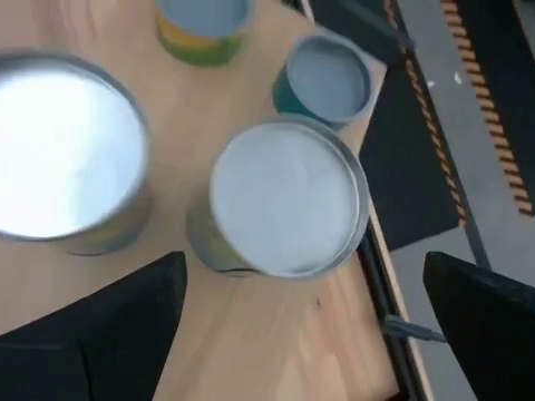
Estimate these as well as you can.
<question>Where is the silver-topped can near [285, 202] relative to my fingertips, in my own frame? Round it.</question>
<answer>1 cm to the left, 1 cm up and 4 cm forward from the fingertips.</answer>
